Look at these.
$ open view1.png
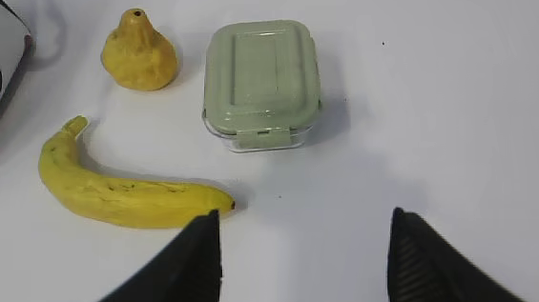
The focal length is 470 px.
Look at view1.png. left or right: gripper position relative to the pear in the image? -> Right
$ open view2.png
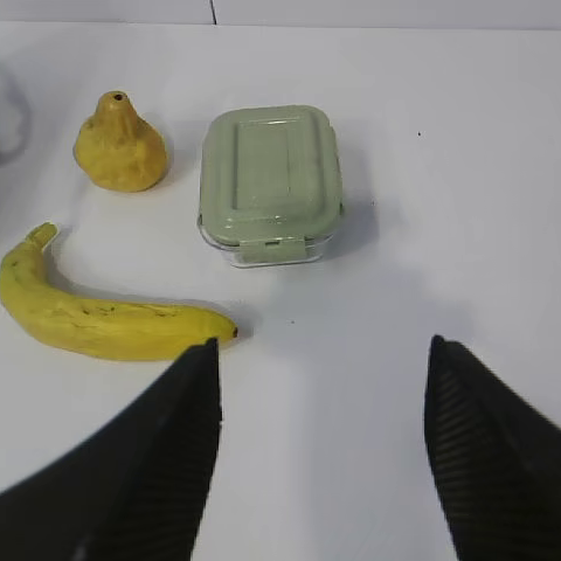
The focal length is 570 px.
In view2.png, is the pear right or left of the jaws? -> Left
